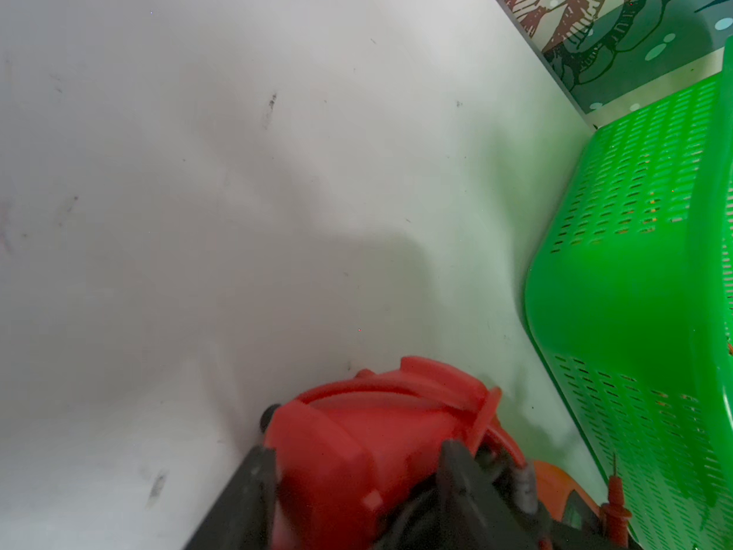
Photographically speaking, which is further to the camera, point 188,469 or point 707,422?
point 707,422

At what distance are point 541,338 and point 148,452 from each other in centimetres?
20.5

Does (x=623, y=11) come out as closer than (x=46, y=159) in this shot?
No

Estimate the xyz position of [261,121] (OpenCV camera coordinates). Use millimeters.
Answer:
(-38, -52, 136)

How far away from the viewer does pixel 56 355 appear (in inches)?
3.98

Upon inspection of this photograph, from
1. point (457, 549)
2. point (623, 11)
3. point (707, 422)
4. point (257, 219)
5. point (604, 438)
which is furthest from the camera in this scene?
point (623, 11)

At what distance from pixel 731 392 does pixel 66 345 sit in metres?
0.221

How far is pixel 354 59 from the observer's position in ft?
0.534

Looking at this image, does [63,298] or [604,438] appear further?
[604,438]

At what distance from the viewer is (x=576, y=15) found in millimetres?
287

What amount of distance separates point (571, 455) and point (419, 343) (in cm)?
17.5

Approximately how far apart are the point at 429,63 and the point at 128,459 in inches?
7.76

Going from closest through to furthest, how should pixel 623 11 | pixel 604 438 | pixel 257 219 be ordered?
1. pixel 257 219
2. pixel 604 438
3. pixel 623 11

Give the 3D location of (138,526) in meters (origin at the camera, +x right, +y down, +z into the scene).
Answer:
(-0.064, 0.065, 0.114)

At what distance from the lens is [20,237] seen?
0.095 m

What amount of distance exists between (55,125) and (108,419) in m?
0.075

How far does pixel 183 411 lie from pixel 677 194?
22.8 cm

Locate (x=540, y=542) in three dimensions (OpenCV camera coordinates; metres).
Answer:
(0.051, 0.073, 0.124)

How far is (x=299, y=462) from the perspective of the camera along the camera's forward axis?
0.097 meters

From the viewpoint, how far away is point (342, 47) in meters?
0.159

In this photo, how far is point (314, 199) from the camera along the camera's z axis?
0.493ft

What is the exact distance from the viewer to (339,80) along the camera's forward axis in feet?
0.518

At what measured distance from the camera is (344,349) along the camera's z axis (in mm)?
159
